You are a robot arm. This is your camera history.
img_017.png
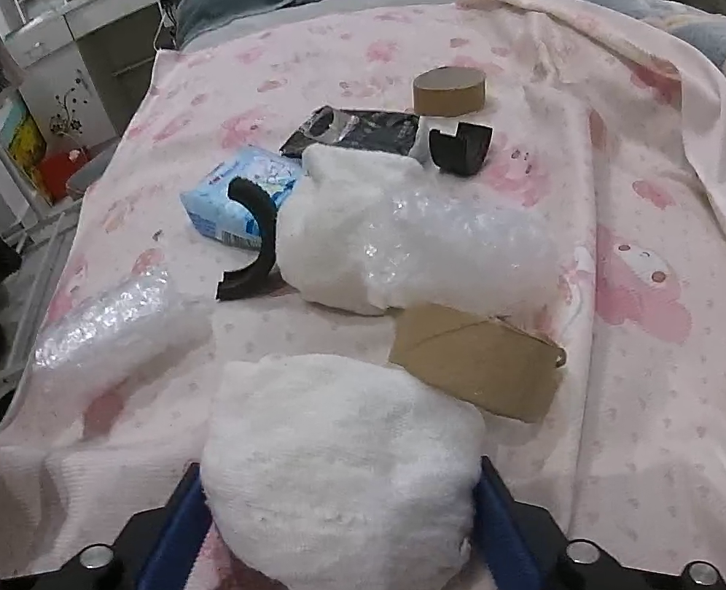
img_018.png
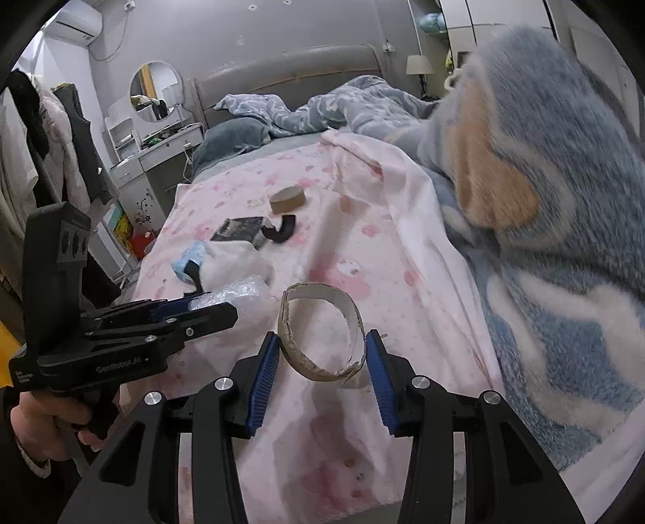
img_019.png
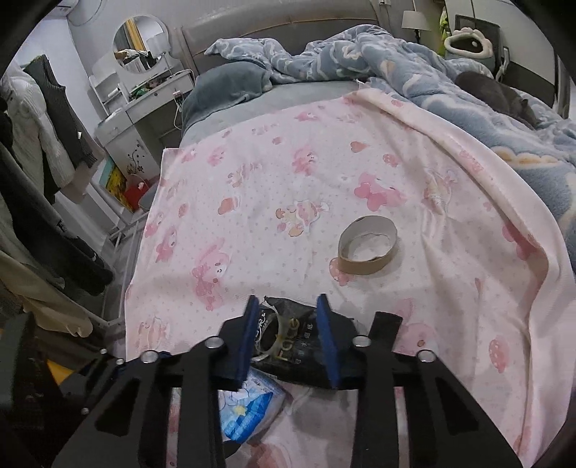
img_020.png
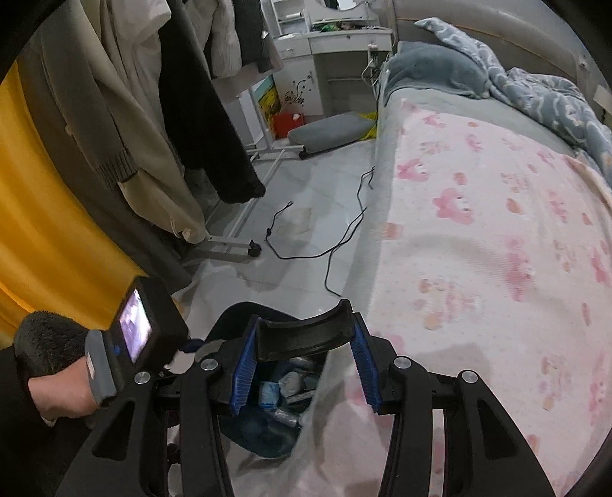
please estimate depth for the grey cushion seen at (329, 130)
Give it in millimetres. 1148 mm
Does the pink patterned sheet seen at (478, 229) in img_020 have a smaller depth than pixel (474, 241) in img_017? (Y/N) N
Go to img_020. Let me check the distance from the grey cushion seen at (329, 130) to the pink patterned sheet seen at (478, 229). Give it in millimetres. 1160 mm
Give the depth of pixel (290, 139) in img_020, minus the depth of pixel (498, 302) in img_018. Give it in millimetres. 1097 mm
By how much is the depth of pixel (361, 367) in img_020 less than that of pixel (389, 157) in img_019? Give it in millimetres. 166 mm
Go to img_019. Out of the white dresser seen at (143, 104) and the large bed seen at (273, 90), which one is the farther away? the white dresser
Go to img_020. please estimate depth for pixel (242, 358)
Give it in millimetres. 81 mm
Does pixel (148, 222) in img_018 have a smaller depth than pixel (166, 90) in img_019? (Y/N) N
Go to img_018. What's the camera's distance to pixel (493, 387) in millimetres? 101 mm
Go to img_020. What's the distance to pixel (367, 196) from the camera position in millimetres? 907 mm
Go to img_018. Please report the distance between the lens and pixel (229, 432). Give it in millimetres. 60 mm
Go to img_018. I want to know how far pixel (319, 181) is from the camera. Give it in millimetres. 404 mm
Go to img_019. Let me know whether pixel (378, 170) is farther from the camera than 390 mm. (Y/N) N
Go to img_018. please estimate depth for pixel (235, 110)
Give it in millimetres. 1113 mm
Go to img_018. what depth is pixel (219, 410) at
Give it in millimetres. 63 mm
